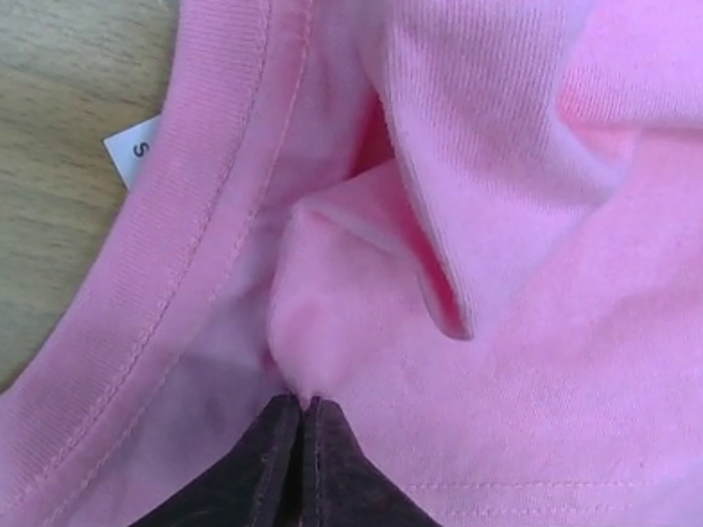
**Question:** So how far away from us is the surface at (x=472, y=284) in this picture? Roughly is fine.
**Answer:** 5 in

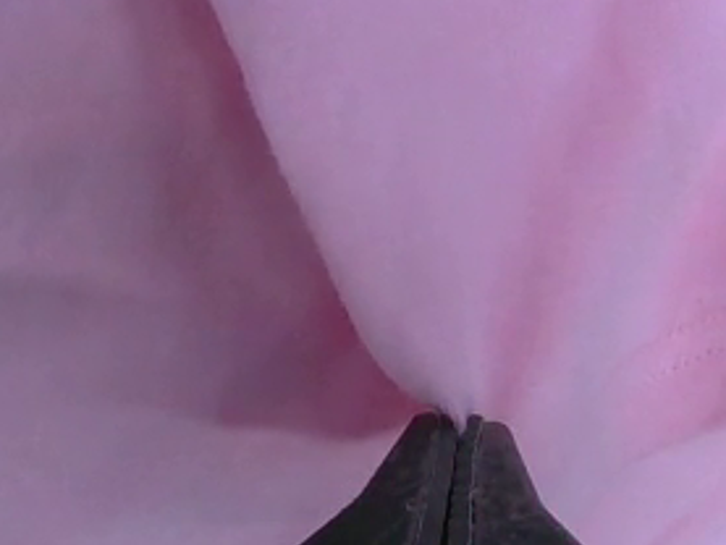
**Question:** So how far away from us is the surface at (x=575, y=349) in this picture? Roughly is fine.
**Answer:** 8 in

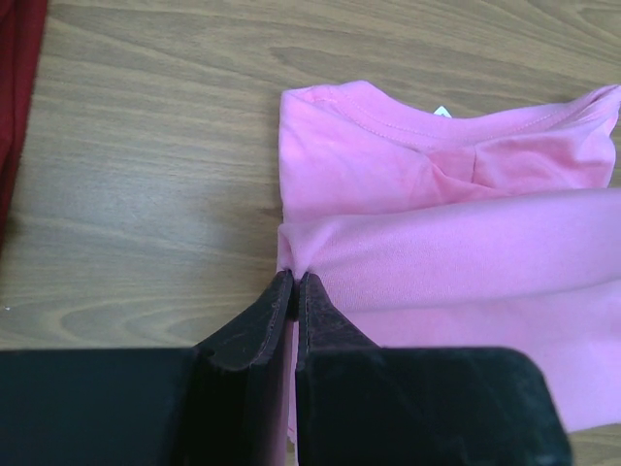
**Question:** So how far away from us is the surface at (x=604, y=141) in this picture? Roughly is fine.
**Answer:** 9 in

